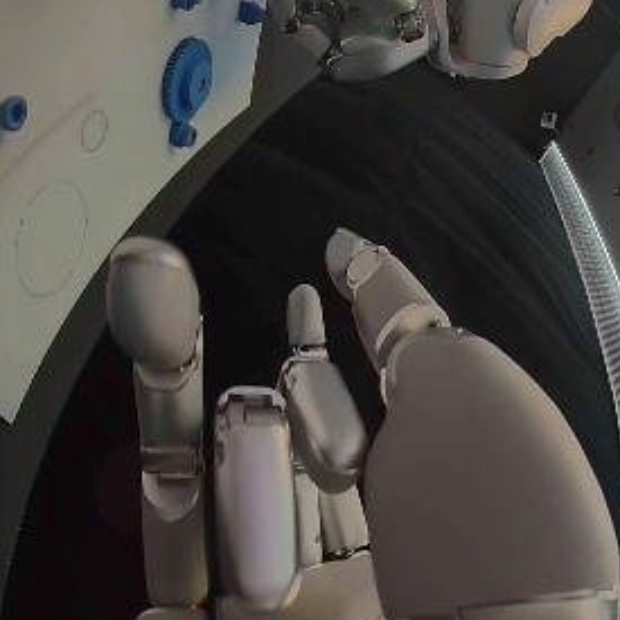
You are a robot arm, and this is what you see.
| farther from lens, the spot at pixel (530, 213) or the spot at pixel (594, 118) | The spot at pixel (594, 118). |
| dist the spot at pixel (530, 213) to the spot at pixel (594, 118) | 146 centimetres. |
| depth difference (the spot at pixel (524, 104) farther than the spot at pixel (548, 321)) | 117 centimetres. |
| the spot at pixel (244, 102) range from camera | 39 centimetres. |
| measured depth of the spot at pixel (618, 447) | 80 centimetres. |
| the spot at pixel (479, 174) range from camera | 148 centimetres. |
| straight-line distance the spot at pixel (548, 321) to the spot at pixel (244, 102) | 131 centimetres. |
